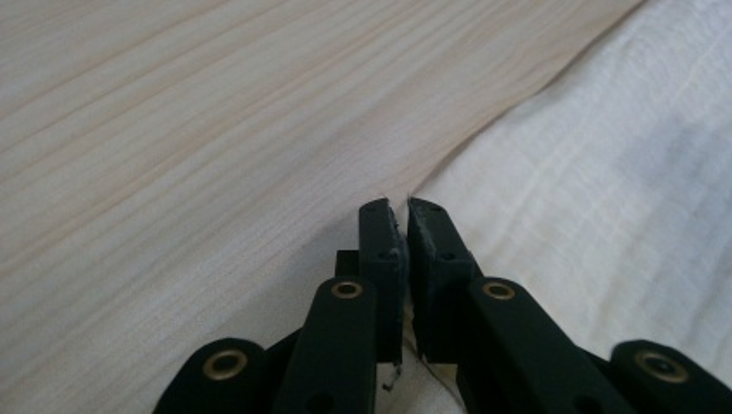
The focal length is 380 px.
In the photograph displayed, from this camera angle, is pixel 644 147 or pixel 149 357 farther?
pixel 644 147

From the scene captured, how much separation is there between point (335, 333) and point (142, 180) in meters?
0.094

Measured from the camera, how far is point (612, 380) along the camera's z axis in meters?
0.058

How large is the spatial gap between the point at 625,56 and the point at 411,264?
13.9 cm

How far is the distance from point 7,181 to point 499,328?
0.487 feet

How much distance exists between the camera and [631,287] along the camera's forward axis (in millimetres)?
116

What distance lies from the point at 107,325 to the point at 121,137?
62mm

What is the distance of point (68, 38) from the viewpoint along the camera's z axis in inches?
5.53

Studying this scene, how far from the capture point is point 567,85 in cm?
14.6

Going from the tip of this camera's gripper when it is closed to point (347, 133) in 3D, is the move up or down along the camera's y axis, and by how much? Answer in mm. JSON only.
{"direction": "up", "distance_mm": 33}

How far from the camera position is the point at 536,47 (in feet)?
0.501

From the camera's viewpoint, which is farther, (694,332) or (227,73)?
(227,73)

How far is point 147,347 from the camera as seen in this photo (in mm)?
101

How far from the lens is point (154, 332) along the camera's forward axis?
103mm

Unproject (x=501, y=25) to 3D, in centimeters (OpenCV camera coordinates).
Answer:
(5.7, -7.7, 15.6)

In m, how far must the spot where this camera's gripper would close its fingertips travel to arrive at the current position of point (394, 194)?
0.015

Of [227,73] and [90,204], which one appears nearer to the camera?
[90,204]

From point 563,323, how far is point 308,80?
0.118m

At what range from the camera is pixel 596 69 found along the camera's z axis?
0.150 metres

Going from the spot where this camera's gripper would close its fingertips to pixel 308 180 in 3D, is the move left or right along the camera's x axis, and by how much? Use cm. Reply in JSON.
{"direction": "left", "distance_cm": 2.9}

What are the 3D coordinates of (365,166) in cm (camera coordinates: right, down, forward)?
(0.0, -1.4, 12.7)

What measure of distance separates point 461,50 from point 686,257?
107 mm

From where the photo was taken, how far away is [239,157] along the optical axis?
0.125m

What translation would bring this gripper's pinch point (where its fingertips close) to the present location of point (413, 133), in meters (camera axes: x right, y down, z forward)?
(0.007, -0.034, 0.019)

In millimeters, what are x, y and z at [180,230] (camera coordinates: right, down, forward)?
(-57, 7, 114)
